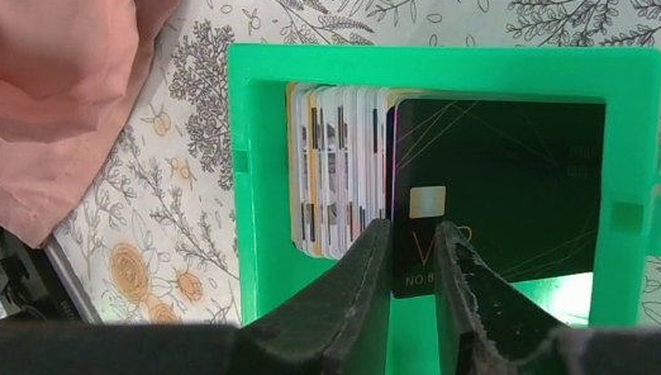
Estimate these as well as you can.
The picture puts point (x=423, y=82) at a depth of 138 millimetres.
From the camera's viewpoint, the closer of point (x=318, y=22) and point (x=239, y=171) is point (x=239, y=171).
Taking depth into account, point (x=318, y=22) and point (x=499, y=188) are 127 millimetres apart.
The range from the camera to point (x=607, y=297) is 114 millimetres.
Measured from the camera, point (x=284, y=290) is 188 millimetres away.
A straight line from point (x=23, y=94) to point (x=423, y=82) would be 251 millimetres long.
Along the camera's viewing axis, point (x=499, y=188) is 149 millimetres out.
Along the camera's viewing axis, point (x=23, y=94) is 309 millimetres out.
